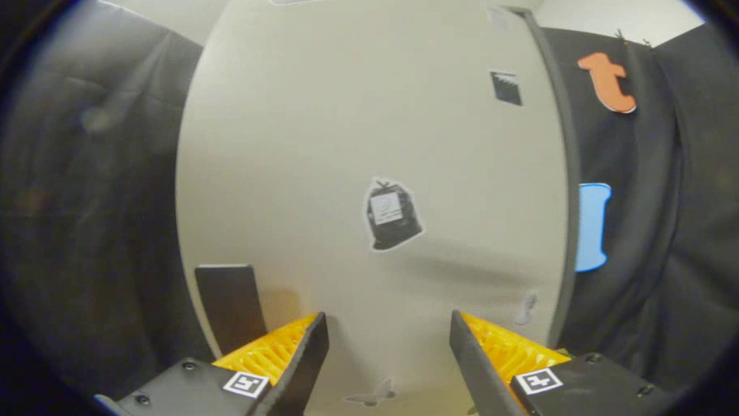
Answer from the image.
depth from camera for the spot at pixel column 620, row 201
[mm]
About 513 mm
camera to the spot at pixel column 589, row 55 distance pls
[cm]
About 49.0 cm
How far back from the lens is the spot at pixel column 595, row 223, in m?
About 0.559 m
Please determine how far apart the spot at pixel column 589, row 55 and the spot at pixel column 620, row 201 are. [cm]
About 56.3 cm
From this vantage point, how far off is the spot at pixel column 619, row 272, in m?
About 0.514 m
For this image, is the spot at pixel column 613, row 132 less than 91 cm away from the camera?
Yes
